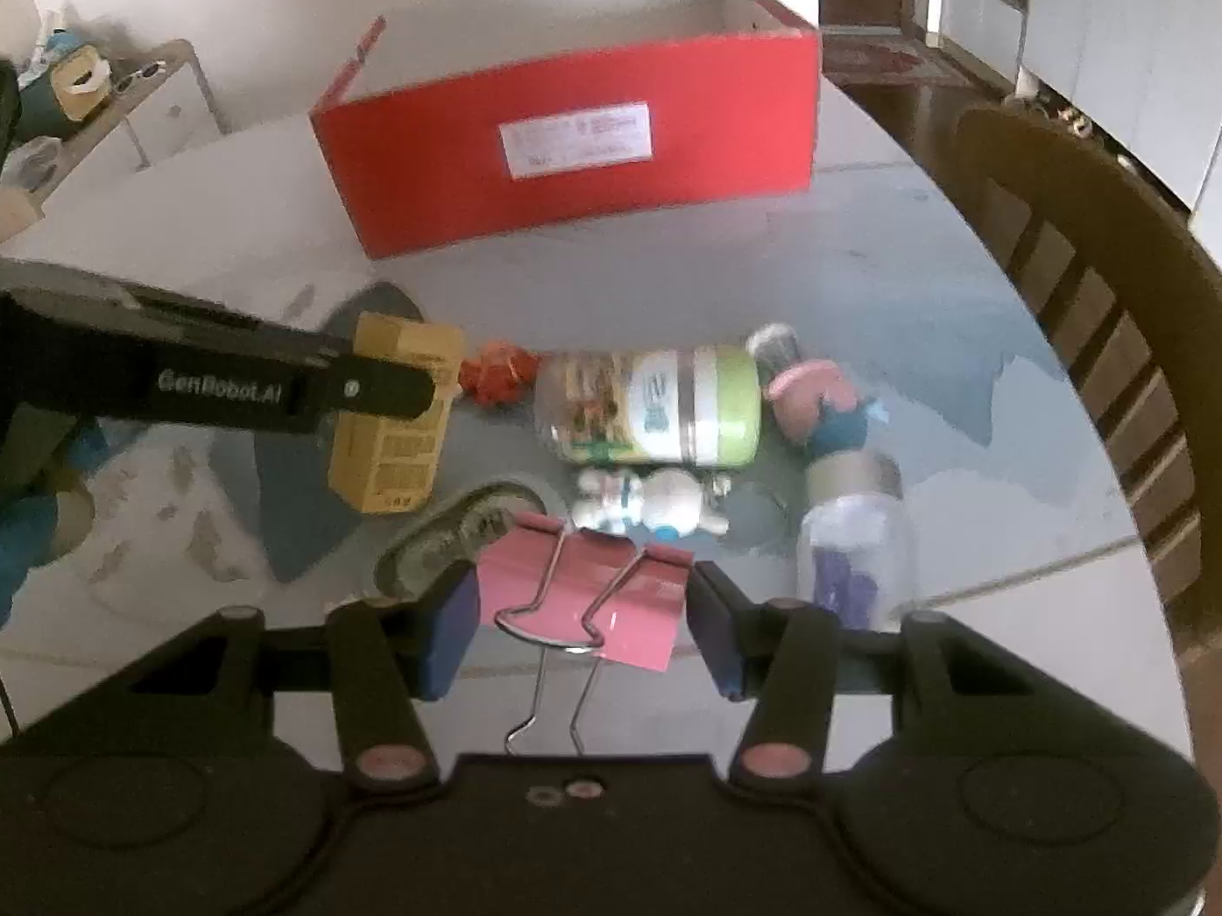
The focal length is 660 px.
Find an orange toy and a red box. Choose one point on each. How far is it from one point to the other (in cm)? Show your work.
Orange toy: at (500, 373), depth ≈ 28.5 cm
Red box: at (575, 150), depth ≈ 33.5 cm
Gap across the image ≈ 13.1 cm
Depth gap = 33.5 − 28.5 = 5.0 cm
Distance = √(gap across the image² + depth gap²) = √(13.1² + 5.0²) = 14.0 cm
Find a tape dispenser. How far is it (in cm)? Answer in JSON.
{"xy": [461, 535], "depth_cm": 23.7}
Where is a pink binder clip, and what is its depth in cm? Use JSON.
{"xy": [592, 588], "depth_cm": 14.1}
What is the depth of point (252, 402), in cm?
13.8
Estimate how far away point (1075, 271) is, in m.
0.382
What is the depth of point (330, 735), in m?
0.206
